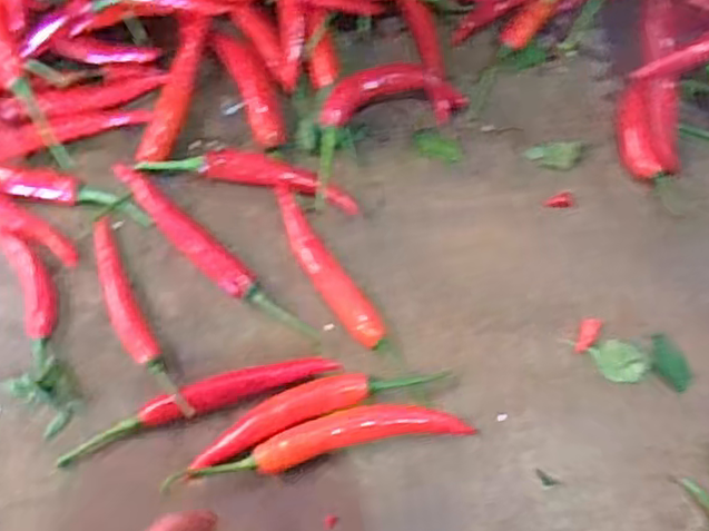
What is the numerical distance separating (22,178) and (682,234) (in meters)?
0.45

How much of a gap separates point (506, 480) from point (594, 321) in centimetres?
11.5

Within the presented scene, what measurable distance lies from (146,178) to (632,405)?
353mm

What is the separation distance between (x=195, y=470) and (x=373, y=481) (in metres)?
0.11

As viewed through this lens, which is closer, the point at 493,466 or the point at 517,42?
the point at 493,466

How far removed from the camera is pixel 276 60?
0.53 meters

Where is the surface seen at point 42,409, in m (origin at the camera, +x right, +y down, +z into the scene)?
(-0.201, 0.092, 0.488)

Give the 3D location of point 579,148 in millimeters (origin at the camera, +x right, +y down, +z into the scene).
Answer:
(154, -80, 507)

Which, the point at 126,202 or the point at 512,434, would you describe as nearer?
the point at 512,434

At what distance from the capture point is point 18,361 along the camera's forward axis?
0.50m

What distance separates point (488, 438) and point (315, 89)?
26.0cm

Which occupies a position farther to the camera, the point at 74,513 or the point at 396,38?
the point at 396,38

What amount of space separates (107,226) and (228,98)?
0.12 m

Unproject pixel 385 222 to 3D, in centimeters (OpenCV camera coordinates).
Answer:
(2.1, -2.9, 50.2)

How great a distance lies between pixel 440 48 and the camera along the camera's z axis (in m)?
0.53

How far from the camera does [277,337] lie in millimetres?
489

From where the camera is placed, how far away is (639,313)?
19.10 inches

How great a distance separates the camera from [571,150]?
1.658 ft

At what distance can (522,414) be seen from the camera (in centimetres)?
46.9

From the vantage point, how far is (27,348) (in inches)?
19.58

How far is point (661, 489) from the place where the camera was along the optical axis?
46.1cm
